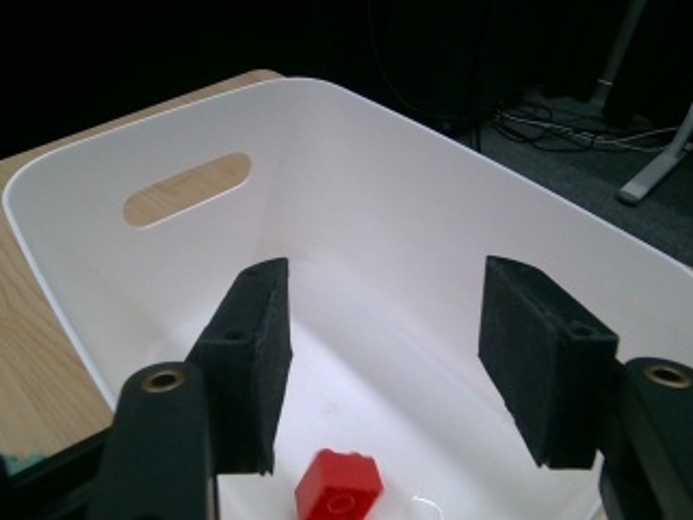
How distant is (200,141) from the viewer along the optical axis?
0.267 m

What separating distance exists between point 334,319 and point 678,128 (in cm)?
200.0

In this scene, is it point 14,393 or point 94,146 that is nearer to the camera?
point 94,146

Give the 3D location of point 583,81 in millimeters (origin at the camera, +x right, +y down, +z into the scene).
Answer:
(1005, -757, 1979)

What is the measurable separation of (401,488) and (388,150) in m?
0.185

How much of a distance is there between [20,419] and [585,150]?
1.914m

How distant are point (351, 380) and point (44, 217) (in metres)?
0.191

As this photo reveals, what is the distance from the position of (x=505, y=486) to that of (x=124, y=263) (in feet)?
0.813

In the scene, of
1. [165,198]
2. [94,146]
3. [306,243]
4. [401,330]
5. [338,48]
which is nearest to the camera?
[94,146]

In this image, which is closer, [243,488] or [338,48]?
[243,488]

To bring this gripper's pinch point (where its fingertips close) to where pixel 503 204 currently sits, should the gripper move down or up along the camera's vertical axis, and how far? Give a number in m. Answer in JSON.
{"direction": "up", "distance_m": 0.033}

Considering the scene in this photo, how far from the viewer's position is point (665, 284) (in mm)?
177

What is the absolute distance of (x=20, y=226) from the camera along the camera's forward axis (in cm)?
18.4

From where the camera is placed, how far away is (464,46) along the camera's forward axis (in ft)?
4.838

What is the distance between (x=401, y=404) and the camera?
0.289 meters

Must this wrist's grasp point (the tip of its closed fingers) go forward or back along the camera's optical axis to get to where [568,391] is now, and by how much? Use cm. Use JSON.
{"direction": "back", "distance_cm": 4.1}

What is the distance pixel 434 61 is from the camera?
1.505 m

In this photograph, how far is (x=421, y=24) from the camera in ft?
4.661

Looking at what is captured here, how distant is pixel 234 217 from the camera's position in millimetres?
313

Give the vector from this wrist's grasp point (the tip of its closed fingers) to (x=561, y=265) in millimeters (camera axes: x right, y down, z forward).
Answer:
(87, -4, 97)

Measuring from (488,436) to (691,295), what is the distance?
5.74 inches

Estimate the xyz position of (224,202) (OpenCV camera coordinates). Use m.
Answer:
(-0.078, -0.037, 0.301)

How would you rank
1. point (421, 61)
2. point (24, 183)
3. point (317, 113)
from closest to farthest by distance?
point (24, 183)
point (317, 113)
point (421, 61)

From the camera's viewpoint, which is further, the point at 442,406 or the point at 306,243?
the point at 306,243

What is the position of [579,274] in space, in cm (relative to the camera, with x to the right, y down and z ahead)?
(10.2, 0.6, 20.5)

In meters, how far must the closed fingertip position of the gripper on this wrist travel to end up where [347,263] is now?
0.234

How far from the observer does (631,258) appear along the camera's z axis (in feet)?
0.607
